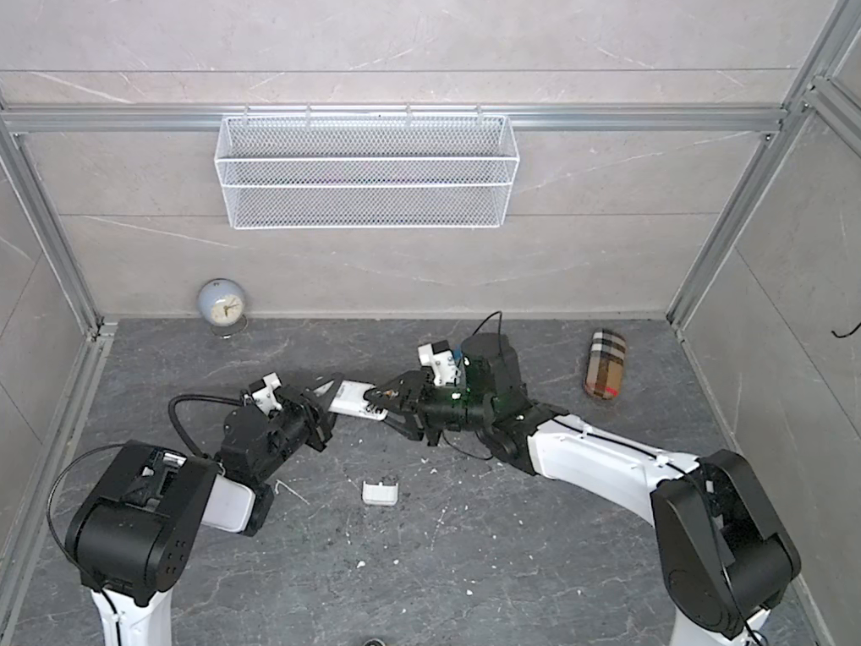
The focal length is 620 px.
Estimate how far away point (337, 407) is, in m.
0.882
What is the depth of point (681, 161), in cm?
100.6
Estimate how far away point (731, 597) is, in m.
0.490
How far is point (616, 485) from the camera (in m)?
0.586
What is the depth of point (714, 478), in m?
0.545
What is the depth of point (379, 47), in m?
0.867
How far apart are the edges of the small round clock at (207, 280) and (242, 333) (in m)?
0.120
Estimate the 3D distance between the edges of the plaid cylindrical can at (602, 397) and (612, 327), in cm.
15.3
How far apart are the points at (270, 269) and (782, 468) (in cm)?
94.2
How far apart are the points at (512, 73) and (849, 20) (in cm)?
44.0
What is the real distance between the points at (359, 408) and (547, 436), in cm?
29.0
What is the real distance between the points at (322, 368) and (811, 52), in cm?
88.2
